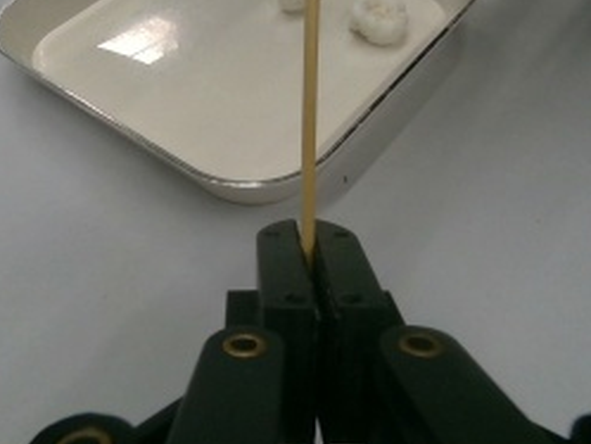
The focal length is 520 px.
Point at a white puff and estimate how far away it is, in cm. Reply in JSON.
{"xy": [376, 13], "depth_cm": 19.5}
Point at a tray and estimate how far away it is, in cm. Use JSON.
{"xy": [153, 32], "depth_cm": 21.5}
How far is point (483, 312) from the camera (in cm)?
14.0
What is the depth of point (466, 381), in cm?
6.2
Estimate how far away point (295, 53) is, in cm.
20.1
